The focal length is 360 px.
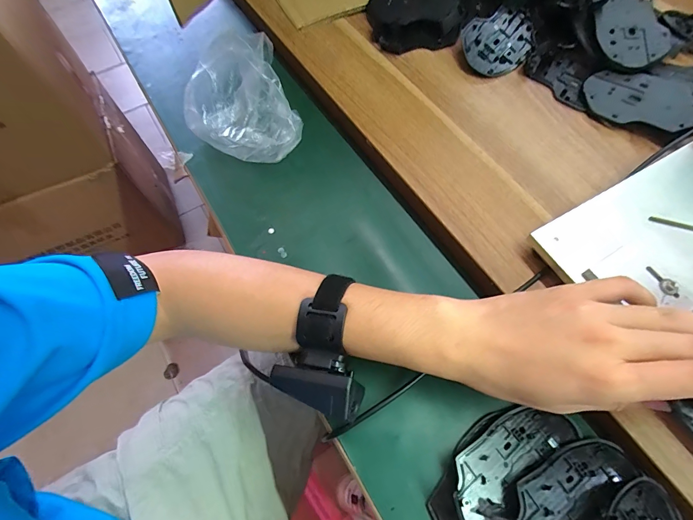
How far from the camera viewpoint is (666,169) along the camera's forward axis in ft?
1.101

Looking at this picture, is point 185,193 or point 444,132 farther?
point 185,193

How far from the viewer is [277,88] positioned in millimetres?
387

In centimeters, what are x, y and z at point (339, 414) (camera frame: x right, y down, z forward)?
(-0.5, 11.0, 25.6)

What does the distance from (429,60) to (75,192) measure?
83.4cm

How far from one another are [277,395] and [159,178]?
1.145 m

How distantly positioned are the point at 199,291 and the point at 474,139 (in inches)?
12.35

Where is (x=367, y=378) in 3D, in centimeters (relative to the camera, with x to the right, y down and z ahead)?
(1.7, 9.6, 29.1)

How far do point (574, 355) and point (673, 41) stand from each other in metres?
0.433

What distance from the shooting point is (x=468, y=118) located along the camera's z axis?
39.9 cm

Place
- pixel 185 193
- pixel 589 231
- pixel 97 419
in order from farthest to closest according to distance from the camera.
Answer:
pixel 185 193 → pixel 97 419 → pixel 589 231

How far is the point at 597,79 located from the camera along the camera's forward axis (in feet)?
1.345

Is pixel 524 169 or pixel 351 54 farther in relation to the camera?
pixel 351 54

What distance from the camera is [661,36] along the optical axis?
409 mm

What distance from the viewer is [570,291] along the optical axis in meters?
0.237

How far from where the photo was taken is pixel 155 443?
0.415 meters

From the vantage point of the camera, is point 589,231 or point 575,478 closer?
point 575,478

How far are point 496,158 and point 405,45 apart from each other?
19.4cm

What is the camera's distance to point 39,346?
0.218m

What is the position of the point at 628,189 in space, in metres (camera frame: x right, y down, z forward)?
(0.255, -0.064, 0.327)

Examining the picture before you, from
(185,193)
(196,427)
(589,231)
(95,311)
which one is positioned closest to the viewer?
(95,311)

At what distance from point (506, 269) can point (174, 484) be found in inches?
16.18

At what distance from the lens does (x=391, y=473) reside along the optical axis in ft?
0.905
